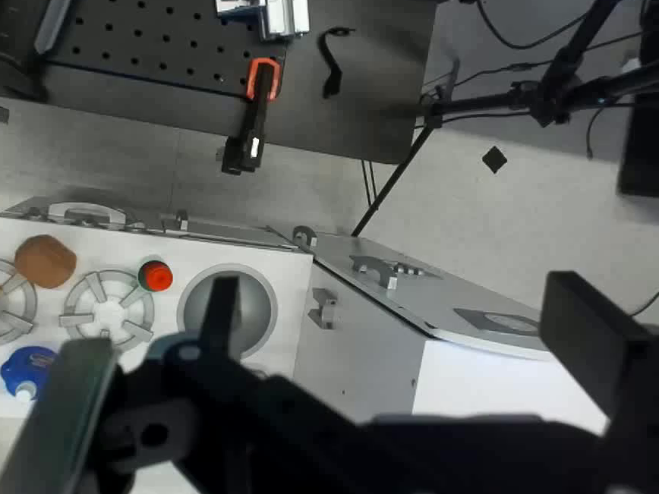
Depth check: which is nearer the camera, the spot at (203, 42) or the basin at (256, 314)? The spot at (203, 42)
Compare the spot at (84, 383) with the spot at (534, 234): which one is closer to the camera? The spot at (84, 383)
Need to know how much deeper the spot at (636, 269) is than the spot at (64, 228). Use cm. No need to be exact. 93 centimeters
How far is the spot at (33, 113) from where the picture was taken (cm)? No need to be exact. 121 centimeters
